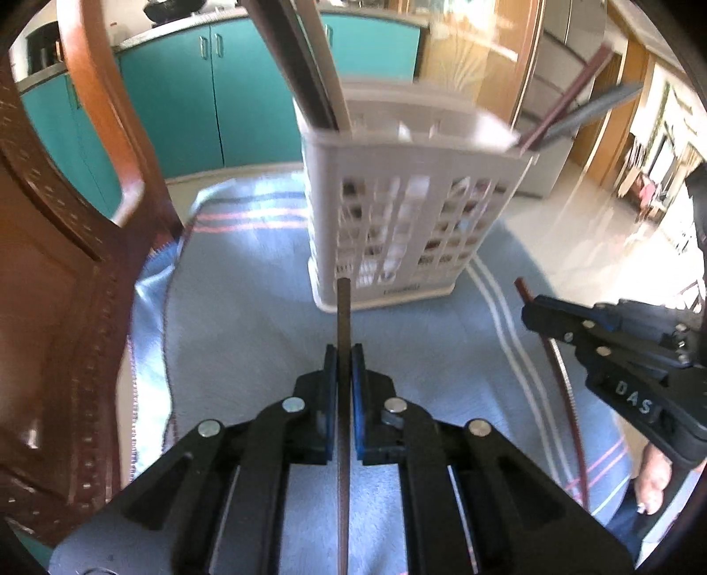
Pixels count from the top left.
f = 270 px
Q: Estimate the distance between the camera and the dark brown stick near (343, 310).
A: 13.8 cm
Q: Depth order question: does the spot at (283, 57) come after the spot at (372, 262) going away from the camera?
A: no
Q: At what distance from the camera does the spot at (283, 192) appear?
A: 28.0 cm
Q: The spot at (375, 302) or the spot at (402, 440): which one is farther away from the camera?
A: the spot at (375, 302)
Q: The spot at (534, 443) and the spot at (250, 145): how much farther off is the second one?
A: 91.2 cm
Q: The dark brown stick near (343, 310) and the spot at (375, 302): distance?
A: 10.2 cm
